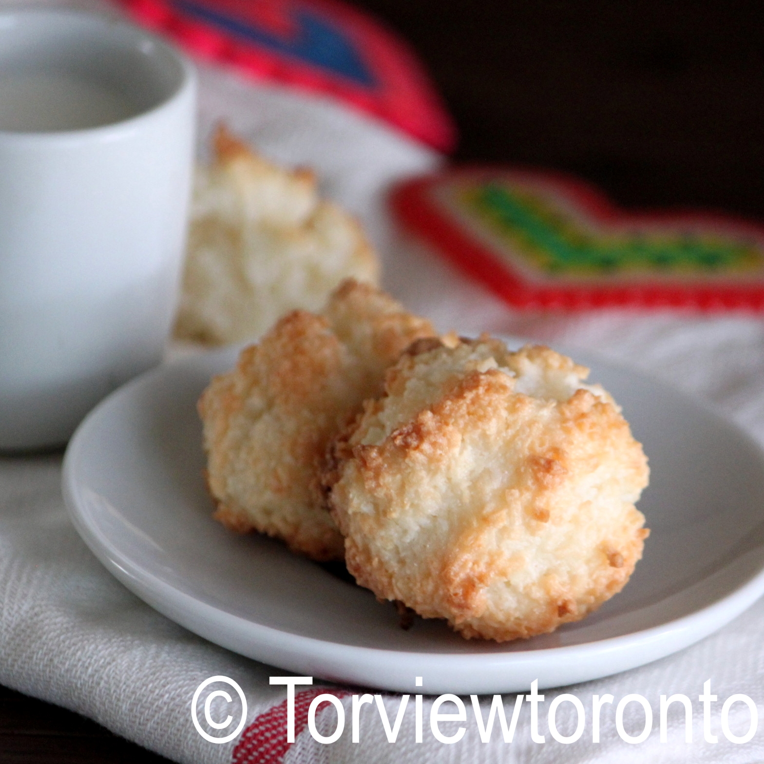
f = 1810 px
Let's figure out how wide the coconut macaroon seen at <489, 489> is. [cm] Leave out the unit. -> 5.0
